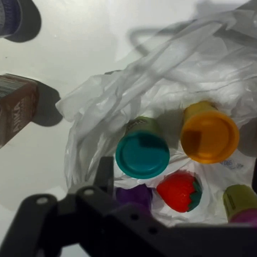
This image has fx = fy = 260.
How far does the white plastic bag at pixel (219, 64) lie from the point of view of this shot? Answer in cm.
24.3 cm
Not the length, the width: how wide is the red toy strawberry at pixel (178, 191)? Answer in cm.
4.4 cm
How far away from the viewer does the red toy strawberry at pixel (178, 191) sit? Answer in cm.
27.7 cm
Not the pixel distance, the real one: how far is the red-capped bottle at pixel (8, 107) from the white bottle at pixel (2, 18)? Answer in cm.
7.3 cm
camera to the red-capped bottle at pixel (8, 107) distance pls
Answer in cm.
21.9 cm
